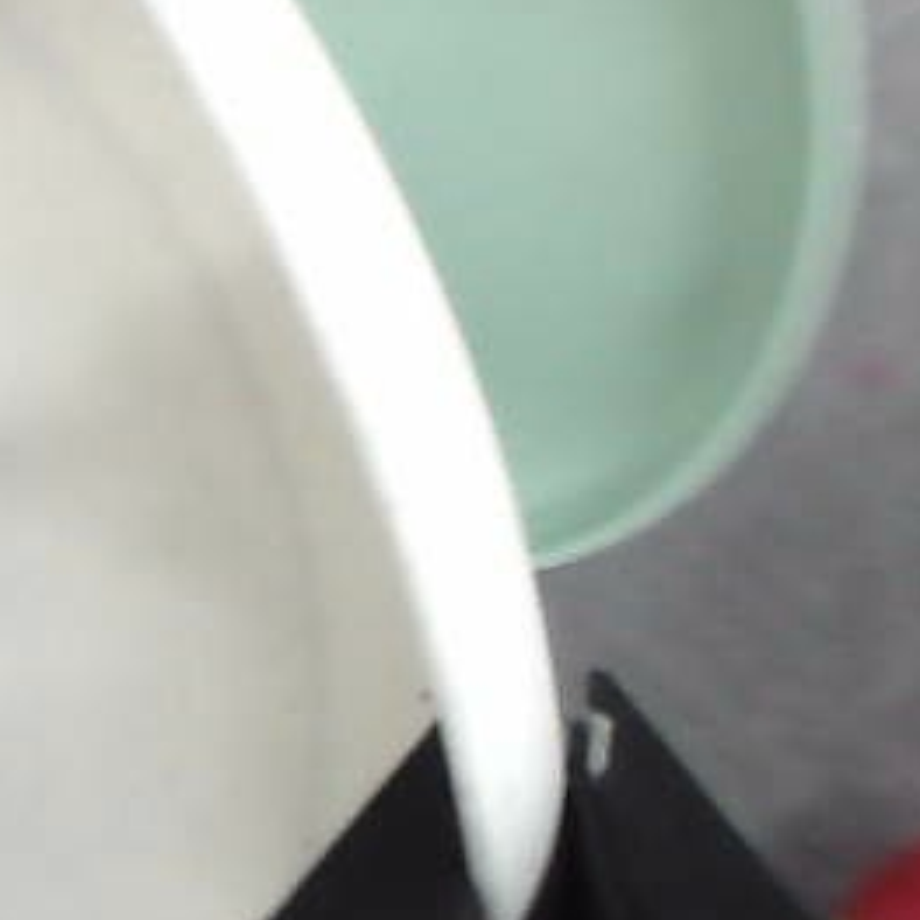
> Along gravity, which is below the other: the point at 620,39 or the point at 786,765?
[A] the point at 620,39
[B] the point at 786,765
B
